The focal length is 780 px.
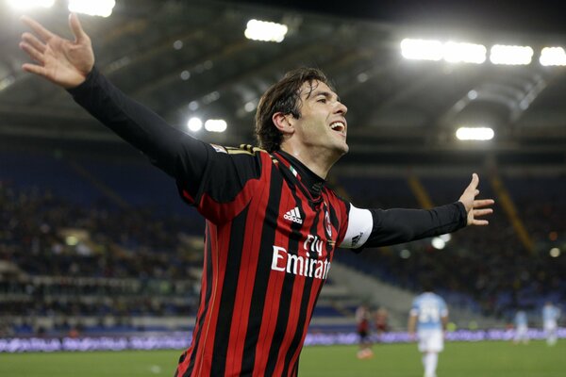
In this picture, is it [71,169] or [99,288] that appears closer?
[99,288]

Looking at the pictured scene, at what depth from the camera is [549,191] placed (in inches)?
1811

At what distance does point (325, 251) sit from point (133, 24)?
24.6m

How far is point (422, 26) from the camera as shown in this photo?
1630 centimetres

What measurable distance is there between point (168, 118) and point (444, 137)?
47.0ft

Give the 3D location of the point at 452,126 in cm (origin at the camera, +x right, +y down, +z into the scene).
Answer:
(860, -314, 3975)

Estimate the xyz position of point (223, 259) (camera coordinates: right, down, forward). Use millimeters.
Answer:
(-246, 292, 3213)

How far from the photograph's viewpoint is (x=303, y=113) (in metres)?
3.63

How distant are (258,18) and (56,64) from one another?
19.2 metres

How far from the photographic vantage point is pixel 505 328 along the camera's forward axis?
3669 centimetres

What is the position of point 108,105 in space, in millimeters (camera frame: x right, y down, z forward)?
(-599, -287, 2693)

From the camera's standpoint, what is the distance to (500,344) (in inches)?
1193

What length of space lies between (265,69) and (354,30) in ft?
29.8

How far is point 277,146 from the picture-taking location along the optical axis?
12.2 ft

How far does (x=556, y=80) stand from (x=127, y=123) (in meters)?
34.0

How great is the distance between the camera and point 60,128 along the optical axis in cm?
3822

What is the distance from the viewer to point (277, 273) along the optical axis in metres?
3.24

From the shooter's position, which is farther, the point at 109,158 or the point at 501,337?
the point at 109,158

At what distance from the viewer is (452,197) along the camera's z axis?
44562 millimetres

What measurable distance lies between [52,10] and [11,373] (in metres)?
9.93

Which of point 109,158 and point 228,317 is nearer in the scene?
point 228,317

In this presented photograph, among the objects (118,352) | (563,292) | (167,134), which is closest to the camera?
(167,134)

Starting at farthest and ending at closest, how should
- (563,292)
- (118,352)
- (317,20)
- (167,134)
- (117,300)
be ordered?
(563,292) → (117,300) → (118,352) → (317,20) → (167,134)
